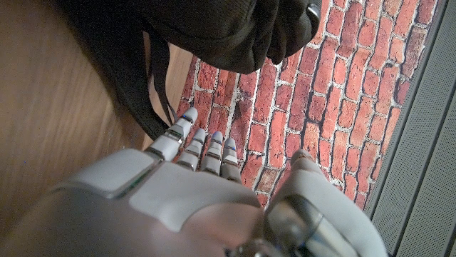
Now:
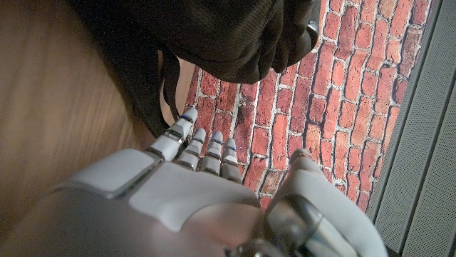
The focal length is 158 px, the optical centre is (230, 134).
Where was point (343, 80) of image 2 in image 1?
[344, 78]
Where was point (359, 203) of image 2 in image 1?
[356, 204]
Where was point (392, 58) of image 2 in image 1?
[396, 57]
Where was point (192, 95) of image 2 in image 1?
[189, 88]
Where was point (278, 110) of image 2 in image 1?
[277, 107]
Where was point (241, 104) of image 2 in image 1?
[239, 99]
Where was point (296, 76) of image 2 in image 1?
[297, 72]
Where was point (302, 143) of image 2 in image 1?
[300, 141]
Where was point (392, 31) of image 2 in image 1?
[396, 30]
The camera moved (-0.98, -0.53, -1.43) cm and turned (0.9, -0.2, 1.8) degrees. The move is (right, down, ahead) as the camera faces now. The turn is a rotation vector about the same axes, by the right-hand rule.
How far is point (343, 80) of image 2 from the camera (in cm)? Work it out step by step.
Same point in image 1: (344, 78)
Lens distortion: small, but non-square pixels can throw off triangulation
Estimated depth ≈ 60.6 cm
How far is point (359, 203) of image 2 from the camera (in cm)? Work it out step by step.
Same point in image 1: (356, 204)
Lens distortion: small, but non-square pixels can throw off triangulation
Estimated depth ≈ 62.9 cm
